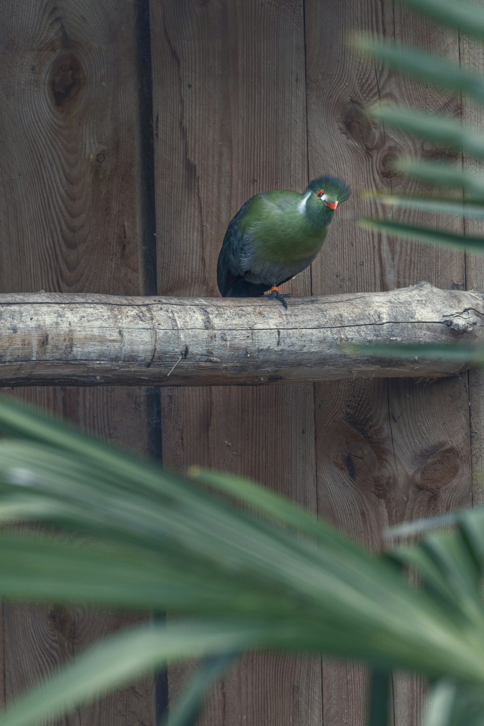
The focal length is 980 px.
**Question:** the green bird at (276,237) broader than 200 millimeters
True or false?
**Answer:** False

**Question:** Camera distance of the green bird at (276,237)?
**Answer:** 1157 millimeters

